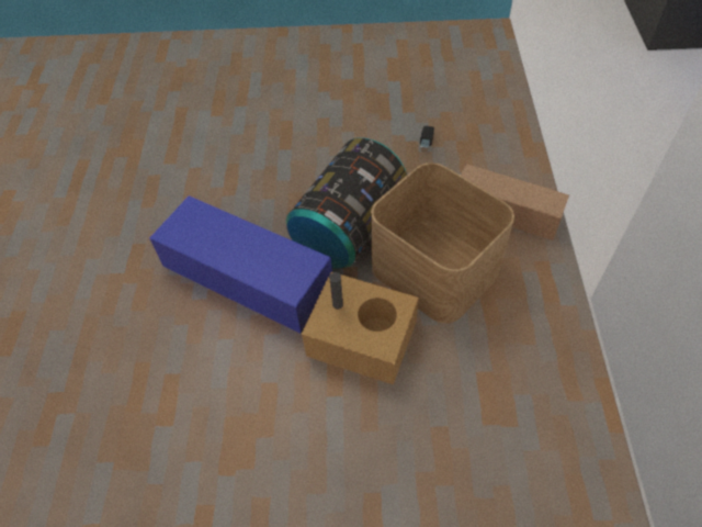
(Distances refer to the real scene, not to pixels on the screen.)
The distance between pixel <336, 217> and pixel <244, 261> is 8.9 centimetres.
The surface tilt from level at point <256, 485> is 0°.
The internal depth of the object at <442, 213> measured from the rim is 7.9 centimetres.
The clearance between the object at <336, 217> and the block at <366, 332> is 2.1 centimetres.
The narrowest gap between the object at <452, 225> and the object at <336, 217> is 0.4 centimetres.
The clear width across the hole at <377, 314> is 3.3 centimetres.
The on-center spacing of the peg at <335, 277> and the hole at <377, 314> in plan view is 3.4 centimetres.
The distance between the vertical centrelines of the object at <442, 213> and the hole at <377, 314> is 9.1 centimetres.
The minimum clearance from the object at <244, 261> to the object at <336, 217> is 1.3 centimetres.
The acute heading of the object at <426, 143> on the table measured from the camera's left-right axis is 77°.
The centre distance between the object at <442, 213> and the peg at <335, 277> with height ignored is 10.8 centimetres.
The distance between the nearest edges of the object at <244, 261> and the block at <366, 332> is 0.6 centimetres.
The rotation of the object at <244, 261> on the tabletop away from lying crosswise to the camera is 29°.
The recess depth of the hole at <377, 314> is 3.3 centimetres.
